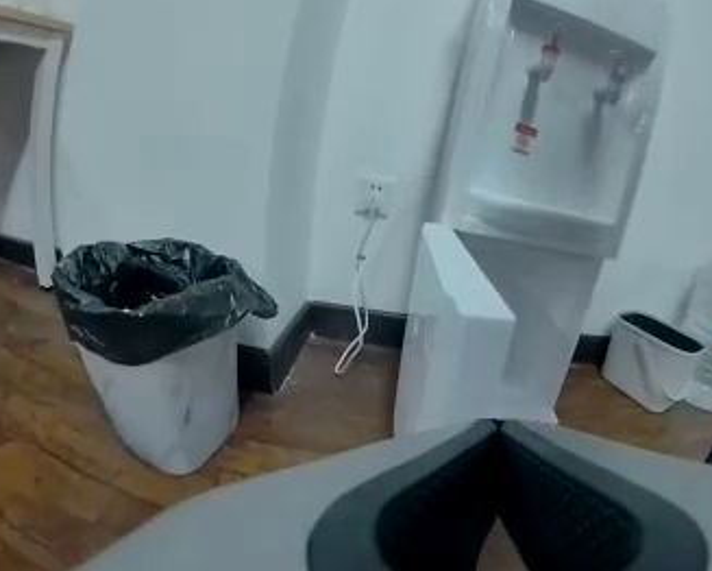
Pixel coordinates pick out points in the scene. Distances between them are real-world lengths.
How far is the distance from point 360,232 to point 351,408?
0.40m

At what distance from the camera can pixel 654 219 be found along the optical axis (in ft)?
2.00

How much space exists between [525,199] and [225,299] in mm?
433

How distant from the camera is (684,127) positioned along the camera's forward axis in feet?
1.66

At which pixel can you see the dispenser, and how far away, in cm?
(554, 134), 38.7 cm

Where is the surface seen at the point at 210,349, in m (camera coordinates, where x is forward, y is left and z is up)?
(0.483, 0.207, -0.088)

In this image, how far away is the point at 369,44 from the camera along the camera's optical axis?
25.67 inches

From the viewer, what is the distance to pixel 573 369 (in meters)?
0.77

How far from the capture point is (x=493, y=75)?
365 millimetres

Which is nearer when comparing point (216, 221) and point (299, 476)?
point (299, 476)

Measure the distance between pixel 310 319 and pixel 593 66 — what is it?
2.700ft

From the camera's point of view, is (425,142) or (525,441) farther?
(425,142)

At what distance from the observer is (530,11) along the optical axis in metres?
0.32

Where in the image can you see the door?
(449, 351)

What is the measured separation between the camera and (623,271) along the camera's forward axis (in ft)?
2.22

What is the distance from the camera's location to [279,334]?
2.388ft

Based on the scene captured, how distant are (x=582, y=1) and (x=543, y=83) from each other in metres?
0.14

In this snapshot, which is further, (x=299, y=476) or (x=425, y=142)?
(x=425, y=142)

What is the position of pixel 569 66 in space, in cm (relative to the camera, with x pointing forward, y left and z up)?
(34.2, -27.6, 32.2)
